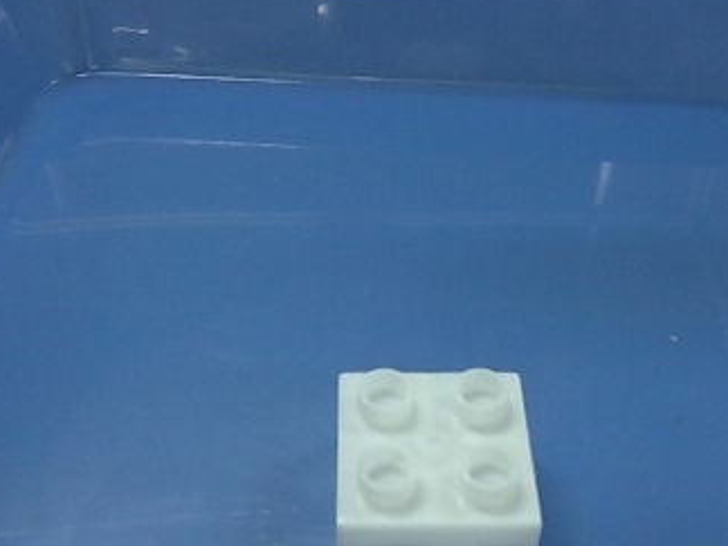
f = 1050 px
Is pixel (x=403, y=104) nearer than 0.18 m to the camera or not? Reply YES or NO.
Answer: NO
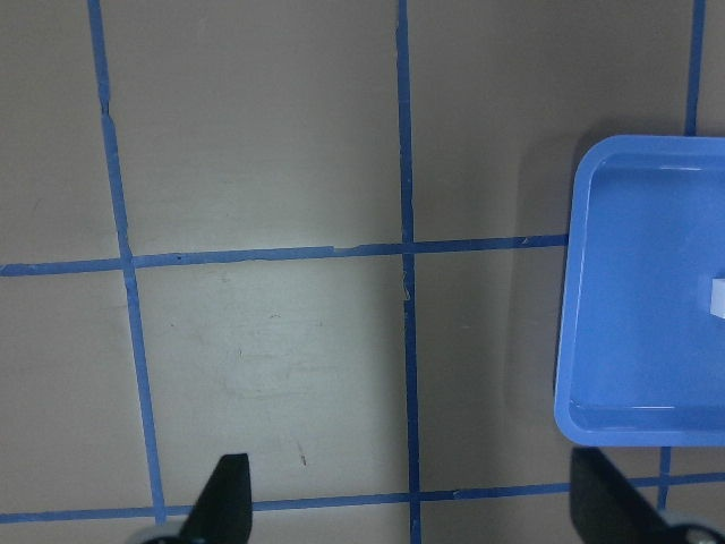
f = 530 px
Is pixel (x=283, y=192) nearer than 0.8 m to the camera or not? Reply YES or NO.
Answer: YES
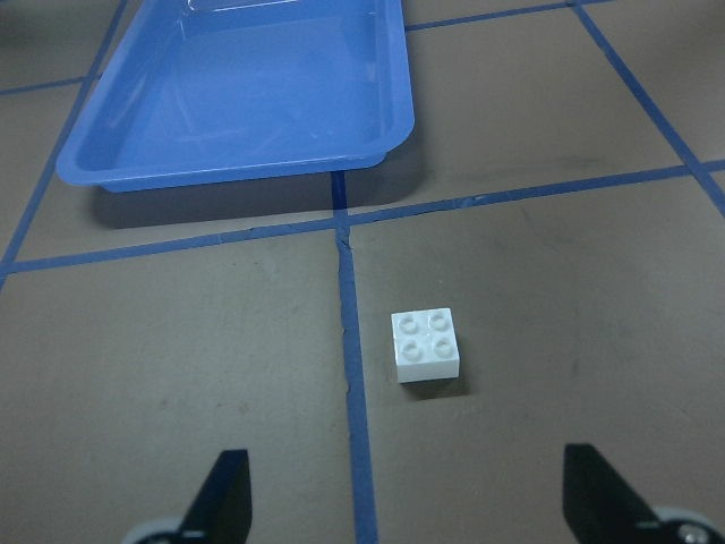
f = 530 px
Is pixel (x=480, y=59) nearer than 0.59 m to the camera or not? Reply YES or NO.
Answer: YES
